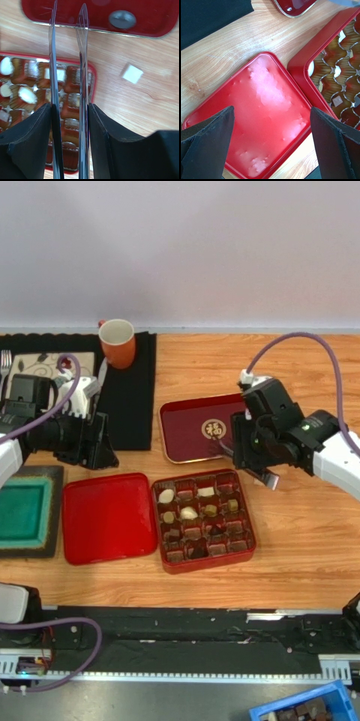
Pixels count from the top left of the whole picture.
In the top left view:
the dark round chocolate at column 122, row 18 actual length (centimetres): 3.8
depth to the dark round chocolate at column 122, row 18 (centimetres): 23.2
